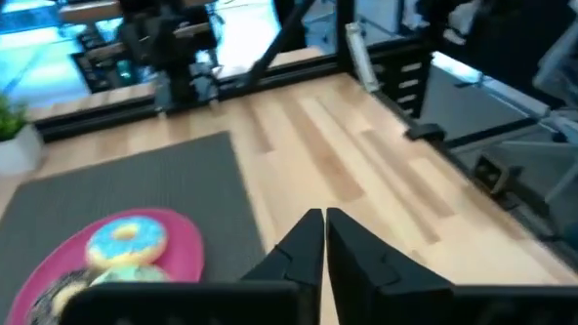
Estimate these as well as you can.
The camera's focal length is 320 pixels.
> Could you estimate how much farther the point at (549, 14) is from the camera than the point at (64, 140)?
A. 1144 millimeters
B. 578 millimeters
A. 1144 millimeters
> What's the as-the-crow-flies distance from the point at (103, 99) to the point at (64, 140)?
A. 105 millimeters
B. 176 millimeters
B. 176 millimeters
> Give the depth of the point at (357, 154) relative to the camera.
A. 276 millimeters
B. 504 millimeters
B. 504 millimeters
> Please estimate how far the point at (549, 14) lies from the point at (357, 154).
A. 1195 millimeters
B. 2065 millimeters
B. 2065 millimeters
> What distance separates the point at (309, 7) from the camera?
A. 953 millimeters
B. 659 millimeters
B. 659 millimeters
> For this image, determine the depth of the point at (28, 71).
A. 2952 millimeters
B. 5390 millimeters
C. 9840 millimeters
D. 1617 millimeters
A. 2952 millimeters
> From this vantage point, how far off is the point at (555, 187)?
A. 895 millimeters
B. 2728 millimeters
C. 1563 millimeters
C. 1563 millimeters
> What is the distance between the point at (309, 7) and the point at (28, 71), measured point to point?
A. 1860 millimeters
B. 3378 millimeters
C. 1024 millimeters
B. 3378 millimeters
